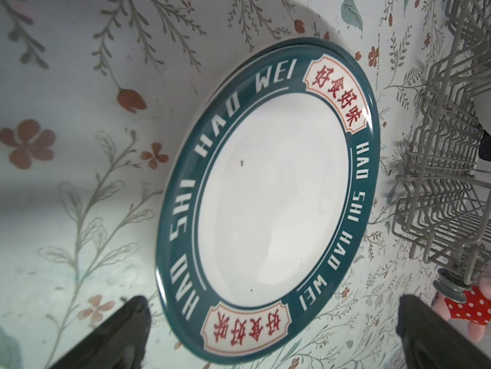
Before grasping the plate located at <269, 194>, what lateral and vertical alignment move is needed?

left: 0.7 centimetres, up: 0.1 centimetres

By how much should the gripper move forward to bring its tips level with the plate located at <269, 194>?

7.0 centimetres

